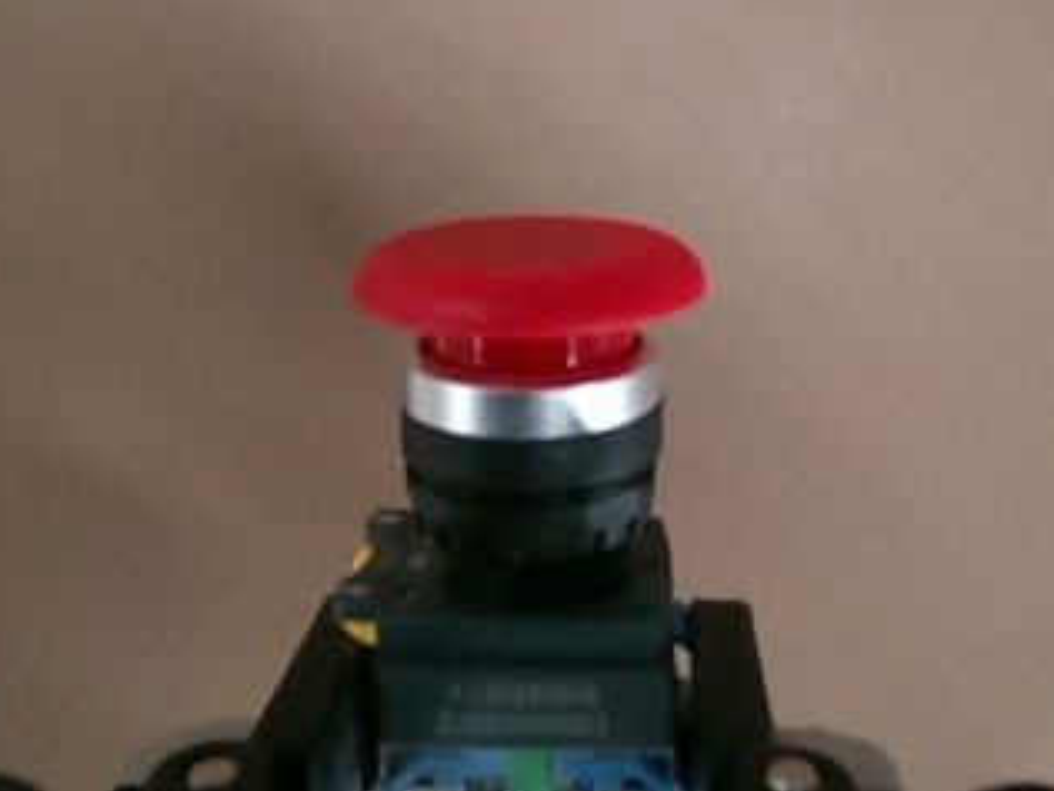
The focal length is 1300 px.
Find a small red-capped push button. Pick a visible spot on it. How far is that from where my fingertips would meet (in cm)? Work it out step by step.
Where the fingertips would meet: at (543, 679), depth ~ 16.4 cm
Small red-capped push button: at (521, 302), depth ~ 13.4 cm
Ahead = object depth - fingertip depth = 13.4 - 16.4 = -3.0 cm
Right of the fingertips ~ 0.0 cm
Down from the fingertips ~ -5.0 cm
Total distance = sqrt(ahead**2 + right**2 + down**2) = sqrt((-3.0)**2 + 0.0**2 + (-5.0)**2) = 5.8 cm
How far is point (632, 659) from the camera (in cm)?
13.6
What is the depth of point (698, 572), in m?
0.418
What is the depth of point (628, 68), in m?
0.399
